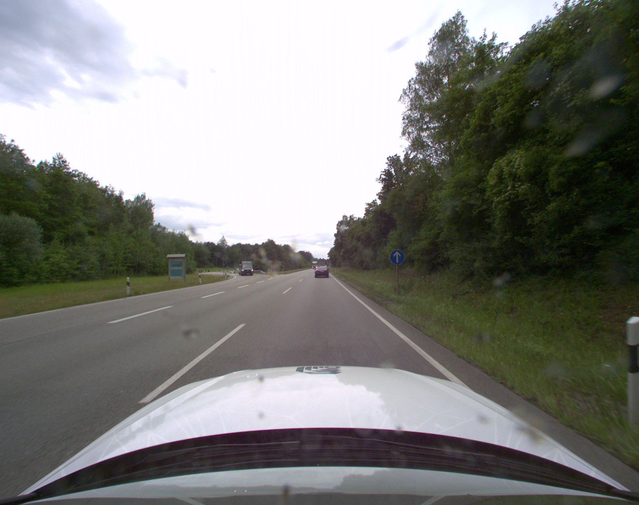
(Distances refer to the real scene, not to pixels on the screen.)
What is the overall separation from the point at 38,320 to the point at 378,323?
9.84 m

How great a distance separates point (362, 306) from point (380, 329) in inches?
128

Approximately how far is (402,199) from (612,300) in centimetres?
1527

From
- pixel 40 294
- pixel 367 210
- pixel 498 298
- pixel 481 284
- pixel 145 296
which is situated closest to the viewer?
pixel 498 298

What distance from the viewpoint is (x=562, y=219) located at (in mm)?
7464

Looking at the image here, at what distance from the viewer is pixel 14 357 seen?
14.7 feet

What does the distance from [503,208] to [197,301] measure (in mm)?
12129

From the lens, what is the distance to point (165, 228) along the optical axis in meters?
76.6

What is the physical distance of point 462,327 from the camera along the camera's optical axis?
19.9 feet

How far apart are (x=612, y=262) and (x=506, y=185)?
139 inches

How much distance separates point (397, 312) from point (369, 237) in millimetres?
29224

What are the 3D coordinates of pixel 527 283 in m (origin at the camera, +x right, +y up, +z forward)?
(6.75, -1.00, 8.90)

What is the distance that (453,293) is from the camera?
38.5 ft

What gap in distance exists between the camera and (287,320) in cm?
721

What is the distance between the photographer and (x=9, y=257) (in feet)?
74.0

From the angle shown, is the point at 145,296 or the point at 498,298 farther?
the point at 145,296

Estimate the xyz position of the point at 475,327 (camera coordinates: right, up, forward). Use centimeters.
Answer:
(327, -156, 569)

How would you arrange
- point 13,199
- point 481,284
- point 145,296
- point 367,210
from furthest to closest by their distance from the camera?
point 367,210, point 13,199, point 145,296, point 481,284

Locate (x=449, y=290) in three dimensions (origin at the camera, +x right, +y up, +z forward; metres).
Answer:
(5.83, -1.72, 12.22)

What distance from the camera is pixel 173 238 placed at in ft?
224

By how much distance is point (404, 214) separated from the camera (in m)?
21.6

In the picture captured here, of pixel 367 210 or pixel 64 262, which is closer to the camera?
pixel 64 262

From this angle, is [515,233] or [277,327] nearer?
[277,327]
